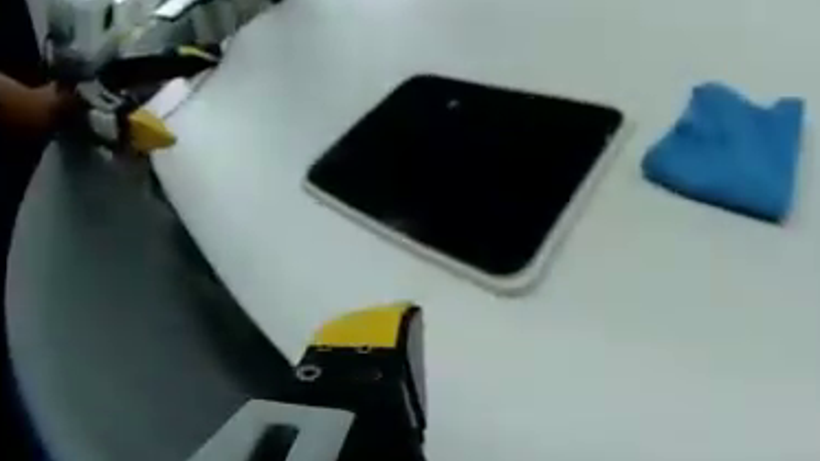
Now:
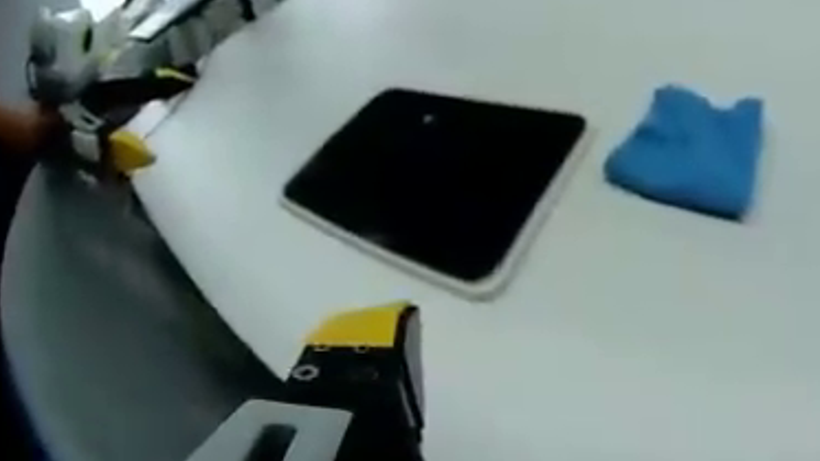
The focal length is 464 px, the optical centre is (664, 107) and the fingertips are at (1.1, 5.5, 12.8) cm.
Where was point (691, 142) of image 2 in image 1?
[729, 140]
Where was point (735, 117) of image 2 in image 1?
[775, 117]
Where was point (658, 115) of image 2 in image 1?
[697, 112]
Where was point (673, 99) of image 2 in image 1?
[713, 97]
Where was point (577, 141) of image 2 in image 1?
[613, 135]
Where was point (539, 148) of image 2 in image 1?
[573, 141]
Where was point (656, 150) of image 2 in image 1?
[694, 147]
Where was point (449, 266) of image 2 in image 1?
[479, 259]
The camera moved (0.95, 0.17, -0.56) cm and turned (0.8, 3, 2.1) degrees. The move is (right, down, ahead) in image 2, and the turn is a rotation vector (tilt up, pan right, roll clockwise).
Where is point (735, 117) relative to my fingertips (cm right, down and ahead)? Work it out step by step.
In image 1: (775, 117)
Lens distortion: too large to triangulate
Depth ≈ 31.5 cm
Right of the camera = (x - centre x) * depth / focal length = (735 - 664) * 31.5 / 464 = 4.8 cm
Down from the camera = (y - centre y) * depth / focal length = (117 - 107) * 31.5 / 464 = 0.7 cm
From the fingertips = (right, down, depth) - fingertips = (4.8, 0.7, 31.5) - (1.1, 5.5, 12.8) = (3.7, -4.8, 18.7) cm
If I closed now, would that point be between the fingertips? no
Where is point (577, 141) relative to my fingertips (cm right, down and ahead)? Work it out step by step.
In image 1: (613, 135)
Lens distortion: too large to triangulate
Depth ≈ 32.0 cm
Right of the camera = (x - centre x) * depth / focal length = (577 - 664) * 32.0 / 464 = -6.0 cm
Down from the camera = (y - centre y) * depth / focal length = (141 - 107) * 32.0 / 464 = 2.3 cm
From the fingertips = (right, down, depth) - fingertips = (-6.0, 2.3, 32.0) - (1.1, 5.5, 12.8) = (-7.1, -3.2, 19.2) cm
If I closed now, would that point be between the fingertips? no
